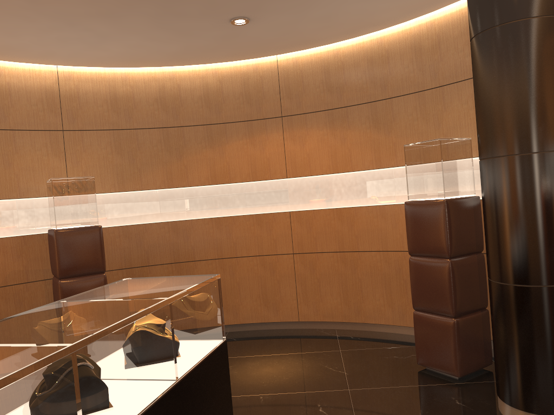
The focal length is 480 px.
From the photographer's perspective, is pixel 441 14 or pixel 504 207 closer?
pixel 504 207

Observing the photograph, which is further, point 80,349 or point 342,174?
point 342,174

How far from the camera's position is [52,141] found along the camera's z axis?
5.41 m

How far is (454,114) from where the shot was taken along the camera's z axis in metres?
4.70

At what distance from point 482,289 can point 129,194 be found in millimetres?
3997

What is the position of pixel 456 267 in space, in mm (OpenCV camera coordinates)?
(1468, 488, 3916)

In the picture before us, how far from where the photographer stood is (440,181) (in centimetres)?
395

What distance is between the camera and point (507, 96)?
3.05 m

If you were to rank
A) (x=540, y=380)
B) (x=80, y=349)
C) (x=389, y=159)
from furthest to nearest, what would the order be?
(x=389, y=159) > (x=540, y=380) > (x=80, y=349)

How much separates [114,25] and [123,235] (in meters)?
2.45

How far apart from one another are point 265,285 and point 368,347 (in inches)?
59.5

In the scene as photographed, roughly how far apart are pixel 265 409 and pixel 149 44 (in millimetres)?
3669

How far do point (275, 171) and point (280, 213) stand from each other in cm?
52

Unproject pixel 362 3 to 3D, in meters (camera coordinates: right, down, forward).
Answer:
(0.77, -1.84, 4.33)

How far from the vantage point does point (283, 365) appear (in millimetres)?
4664

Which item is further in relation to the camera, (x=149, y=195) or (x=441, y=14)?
(x=149, y=195)

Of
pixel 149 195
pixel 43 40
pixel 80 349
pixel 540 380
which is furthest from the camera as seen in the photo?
pixel 149 195

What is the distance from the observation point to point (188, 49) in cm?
520

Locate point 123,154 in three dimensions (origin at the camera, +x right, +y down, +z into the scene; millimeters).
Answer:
(-1842, -638, 5740)

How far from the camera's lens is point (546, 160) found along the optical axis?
298 cm

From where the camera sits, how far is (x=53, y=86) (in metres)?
5.43

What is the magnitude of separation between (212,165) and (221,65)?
4.06 feet

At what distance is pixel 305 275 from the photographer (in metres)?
5.79
